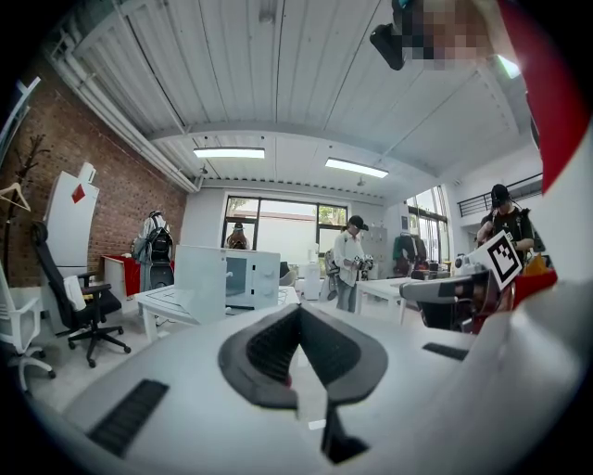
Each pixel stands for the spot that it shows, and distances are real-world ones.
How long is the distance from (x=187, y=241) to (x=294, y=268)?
9.274ft

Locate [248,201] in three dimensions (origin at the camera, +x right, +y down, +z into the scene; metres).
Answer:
(-1.333, -0.969, 3.662)

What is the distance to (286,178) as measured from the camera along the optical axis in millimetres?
3299

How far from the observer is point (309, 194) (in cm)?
369.6

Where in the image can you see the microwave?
(233, 276)

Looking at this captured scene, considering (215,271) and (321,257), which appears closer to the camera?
(215,271)

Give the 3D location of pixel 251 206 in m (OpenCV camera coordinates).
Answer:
(-1.247, -0.834, 3.658)

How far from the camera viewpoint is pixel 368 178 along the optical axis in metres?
2.988

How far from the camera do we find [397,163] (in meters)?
2.012

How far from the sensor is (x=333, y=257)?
167.7 cm

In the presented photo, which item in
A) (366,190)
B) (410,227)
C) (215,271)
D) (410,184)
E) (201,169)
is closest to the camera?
(215,271)

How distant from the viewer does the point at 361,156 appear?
2256 millimetres

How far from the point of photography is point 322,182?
11.090 feet

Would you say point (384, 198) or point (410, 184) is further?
point (384, 198)

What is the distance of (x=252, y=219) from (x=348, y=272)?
286.4cm

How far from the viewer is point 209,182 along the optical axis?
10.458 feet

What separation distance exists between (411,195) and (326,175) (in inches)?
90.31

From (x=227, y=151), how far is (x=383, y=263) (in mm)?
4078
